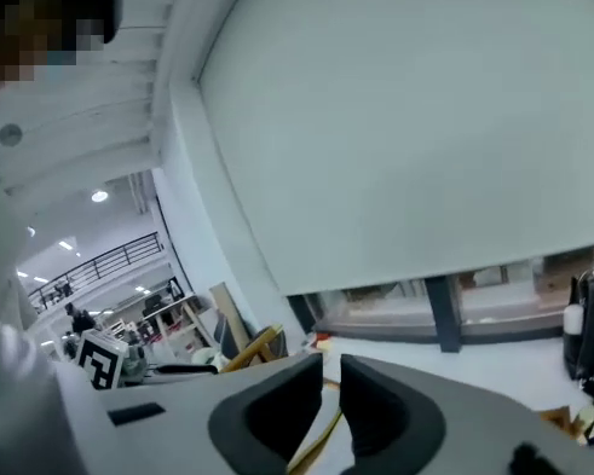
i need the depth for the spot at (394, 151)
a) 25.9 cm
b) 8.1 cm
c) 14.5 cm
d) 46.2 cm
d
Camera-to-spot at (307, 245) range?
a) 84.1 cm
b) 52.9 cm
a
From where this photo was taken, how far away is the spot at (345, 345)?
a) 167.3 cm
b) 49.6 cm
c) 27.0 cm
d) 91.1 cm
d
How far do you reckon the spot at (307, 245) is from the spot at (394, 151)?
a) 52.7 cm
b) 94.3 cm
a
